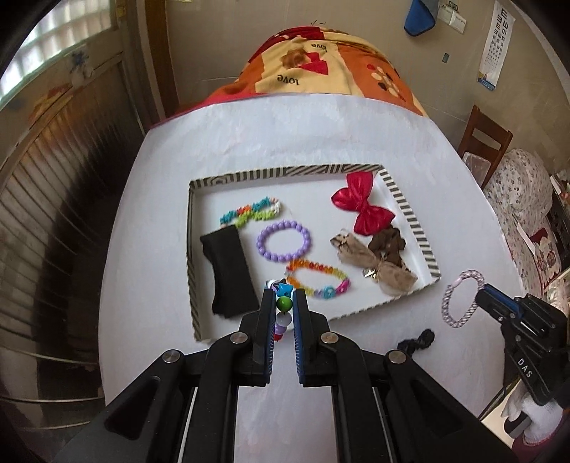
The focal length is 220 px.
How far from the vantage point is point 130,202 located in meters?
0.304

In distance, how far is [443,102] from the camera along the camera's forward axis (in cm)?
66.2

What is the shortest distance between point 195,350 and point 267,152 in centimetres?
34.2

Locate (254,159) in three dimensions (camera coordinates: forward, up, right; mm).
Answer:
(377, 145, -55)

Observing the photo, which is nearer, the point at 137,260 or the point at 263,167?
the point at 137,260

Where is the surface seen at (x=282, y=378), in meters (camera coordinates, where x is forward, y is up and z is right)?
(0.215, -0.160, -0.003)

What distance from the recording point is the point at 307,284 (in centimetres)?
27.3

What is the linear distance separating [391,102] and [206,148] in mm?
465

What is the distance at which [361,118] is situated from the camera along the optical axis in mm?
414

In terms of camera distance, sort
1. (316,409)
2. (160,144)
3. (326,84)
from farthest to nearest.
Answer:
1. (326,84)
2. (160,144)
3. (316,409)

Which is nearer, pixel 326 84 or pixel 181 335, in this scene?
pixel 181 335

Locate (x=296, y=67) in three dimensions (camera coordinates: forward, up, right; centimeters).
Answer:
(41.2, 41.8, 2.9)

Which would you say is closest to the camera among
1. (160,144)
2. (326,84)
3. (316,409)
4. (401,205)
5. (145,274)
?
(316,409)

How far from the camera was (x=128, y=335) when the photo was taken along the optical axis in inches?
8.30

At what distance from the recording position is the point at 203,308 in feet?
0.788

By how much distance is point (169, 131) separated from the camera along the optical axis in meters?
0.375

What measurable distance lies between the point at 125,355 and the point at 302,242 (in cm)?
29.3

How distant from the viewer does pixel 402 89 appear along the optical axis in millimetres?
500

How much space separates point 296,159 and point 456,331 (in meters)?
0.417

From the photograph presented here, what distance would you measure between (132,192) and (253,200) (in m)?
0.224

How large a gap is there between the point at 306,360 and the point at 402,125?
568mm

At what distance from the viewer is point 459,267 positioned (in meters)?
0.310

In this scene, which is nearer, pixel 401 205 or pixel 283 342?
pixel 283 342
